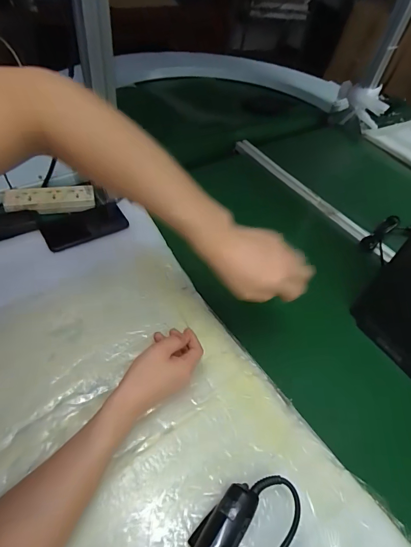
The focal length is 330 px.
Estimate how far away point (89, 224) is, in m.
0.66
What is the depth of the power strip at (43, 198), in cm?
69.2
